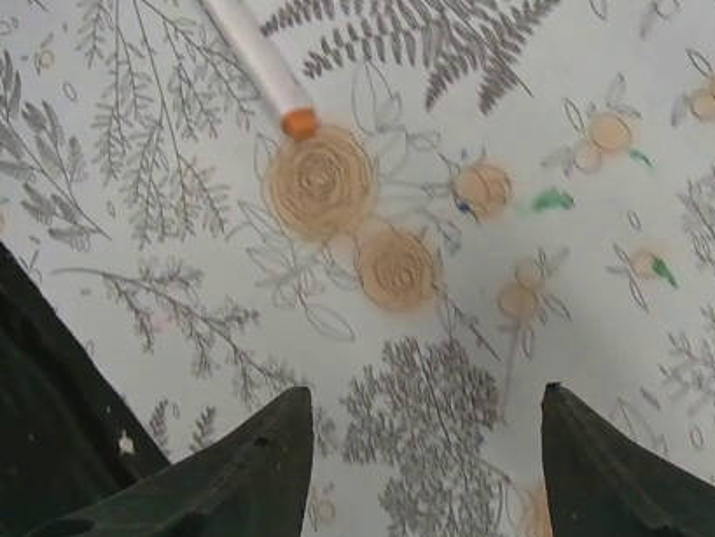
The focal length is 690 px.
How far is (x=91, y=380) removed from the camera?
0.277m

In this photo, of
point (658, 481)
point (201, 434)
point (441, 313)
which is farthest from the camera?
point (201, 434)

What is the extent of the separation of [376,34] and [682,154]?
0.354 ft

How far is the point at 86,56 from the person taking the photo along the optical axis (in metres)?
0.274

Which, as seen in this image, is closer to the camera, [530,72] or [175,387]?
[530,72]

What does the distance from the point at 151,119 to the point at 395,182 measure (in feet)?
0.317

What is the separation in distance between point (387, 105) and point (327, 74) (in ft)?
0.079

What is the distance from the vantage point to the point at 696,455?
203mm

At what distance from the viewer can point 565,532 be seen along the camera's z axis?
11.4 cm

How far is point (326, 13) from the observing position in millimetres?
243

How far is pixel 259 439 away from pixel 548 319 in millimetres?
134

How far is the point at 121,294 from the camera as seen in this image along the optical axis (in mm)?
270

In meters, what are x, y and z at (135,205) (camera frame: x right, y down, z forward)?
(-0.082, -0.023, 0.268)

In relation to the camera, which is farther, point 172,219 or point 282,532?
point 172,219

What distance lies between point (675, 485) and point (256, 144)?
197mm

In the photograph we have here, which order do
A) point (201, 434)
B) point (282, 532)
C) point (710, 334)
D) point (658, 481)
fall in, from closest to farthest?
point (658, 481), point (282, 532), point (710, 334), point (201, 434)

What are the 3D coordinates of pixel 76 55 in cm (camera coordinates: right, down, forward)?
(-10.5, -8.0, 27.6)

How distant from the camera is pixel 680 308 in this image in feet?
0.674

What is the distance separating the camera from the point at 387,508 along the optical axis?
237 millimetres

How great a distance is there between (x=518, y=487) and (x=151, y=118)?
18.7 centimetres

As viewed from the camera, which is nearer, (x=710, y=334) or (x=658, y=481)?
(x=658, y=481)

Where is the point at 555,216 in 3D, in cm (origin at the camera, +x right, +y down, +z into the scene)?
(6.4, -1.7, 21.8)

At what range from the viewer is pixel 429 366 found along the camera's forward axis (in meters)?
0.232
